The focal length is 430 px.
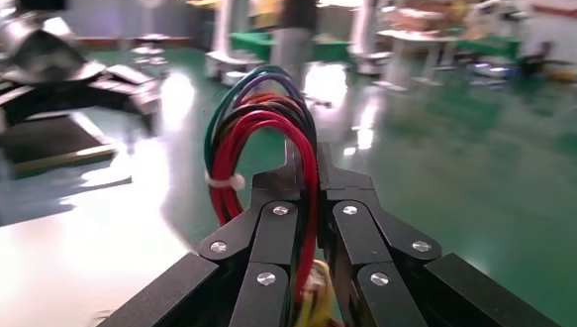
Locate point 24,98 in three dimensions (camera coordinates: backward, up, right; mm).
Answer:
(-367, 57, -231)

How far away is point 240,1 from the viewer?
15.432 ft

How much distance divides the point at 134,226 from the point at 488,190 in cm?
275.2

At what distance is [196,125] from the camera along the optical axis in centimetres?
363.5

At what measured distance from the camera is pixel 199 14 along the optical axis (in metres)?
5.52

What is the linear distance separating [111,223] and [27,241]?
18.9 centimetres

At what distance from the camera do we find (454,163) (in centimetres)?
351.9

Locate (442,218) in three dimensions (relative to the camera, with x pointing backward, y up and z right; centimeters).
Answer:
(-273.9, -34.3, 96.7)

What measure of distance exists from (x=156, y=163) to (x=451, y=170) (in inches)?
87.33

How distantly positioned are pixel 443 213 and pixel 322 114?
182.5cm

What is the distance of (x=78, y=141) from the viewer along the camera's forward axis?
6.566 feet

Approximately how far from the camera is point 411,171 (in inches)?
130.10

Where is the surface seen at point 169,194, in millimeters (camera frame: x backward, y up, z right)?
(-2605, -187, -719)

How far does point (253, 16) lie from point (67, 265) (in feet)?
14.26

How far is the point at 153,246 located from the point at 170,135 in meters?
2.48

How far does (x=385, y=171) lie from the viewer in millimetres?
3262

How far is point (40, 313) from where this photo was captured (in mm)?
815

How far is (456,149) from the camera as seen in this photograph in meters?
3.78
